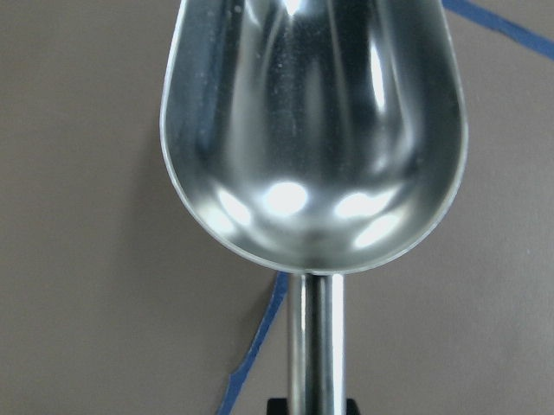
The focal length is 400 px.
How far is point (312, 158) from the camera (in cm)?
14.2
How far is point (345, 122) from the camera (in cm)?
14.4
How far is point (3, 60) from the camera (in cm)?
23.9
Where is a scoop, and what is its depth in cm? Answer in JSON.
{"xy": [314, 125], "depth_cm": 14.3}
